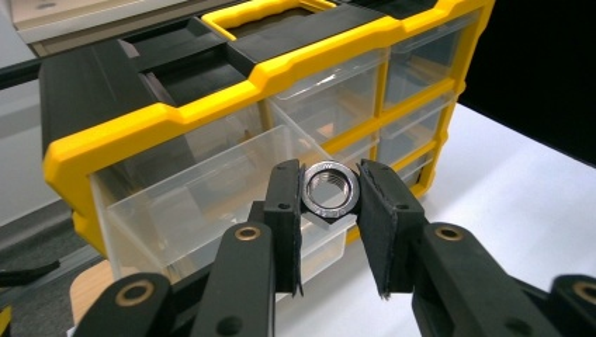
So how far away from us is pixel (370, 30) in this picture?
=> 234 mm.
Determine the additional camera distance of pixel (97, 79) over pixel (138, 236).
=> 31 mm.
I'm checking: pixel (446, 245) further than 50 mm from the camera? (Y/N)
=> Y.
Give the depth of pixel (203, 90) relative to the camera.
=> 203 mm.
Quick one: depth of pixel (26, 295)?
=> 1151 mm.
